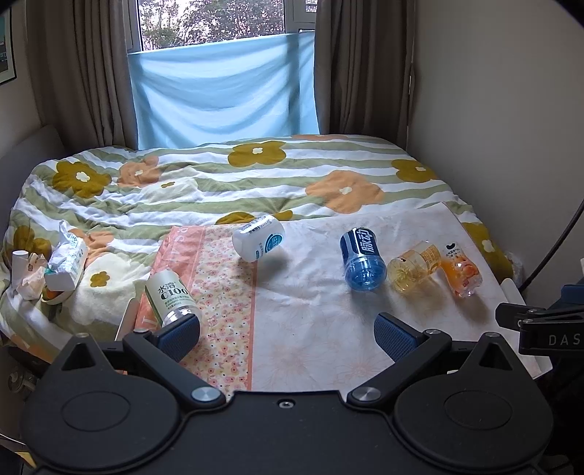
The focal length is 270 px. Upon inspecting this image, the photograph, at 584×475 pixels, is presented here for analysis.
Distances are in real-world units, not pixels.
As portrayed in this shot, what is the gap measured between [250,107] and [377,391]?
166.0 centimetres

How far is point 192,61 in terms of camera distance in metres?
1.188

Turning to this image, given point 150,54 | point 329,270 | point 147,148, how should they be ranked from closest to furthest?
point 329,270, point 150,54, point 147,148

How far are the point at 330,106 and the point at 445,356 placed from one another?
1.590 m

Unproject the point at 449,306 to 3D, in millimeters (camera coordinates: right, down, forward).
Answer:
(264, 84, 382)

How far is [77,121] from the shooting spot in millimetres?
1091

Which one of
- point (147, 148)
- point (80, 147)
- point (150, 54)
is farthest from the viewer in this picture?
point (147, 148)

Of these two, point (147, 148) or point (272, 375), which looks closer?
point (272, 375)

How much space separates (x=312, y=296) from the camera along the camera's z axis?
411 millimetres

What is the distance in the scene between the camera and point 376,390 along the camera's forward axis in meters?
0.062

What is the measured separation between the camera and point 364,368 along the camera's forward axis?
1.059ft

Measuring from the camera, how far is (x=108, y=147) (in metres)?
1.248

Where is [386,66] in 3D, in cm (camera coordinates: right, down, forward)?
(55.1, -103.2, 116.5)

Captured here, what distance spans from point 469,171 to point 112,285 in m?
1.391

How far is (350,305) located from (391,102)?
1411mm

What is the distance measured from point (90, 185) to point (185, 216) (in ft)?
1.881

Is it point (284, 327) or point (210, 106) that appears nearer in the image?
point (284, 327)

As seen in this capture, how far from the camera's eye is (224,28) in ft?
3.607

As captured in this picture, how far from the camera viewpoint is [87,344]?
0.244 ft

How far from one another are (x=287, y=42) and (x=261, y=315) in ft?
4.932

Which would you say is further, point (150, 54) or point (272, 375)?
point (150, 54)

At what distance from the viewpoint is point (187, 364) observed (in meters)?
0.330

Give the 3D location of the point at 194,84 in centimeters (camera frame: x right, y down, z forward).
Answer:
(-52.9, -97.5, 128.9)
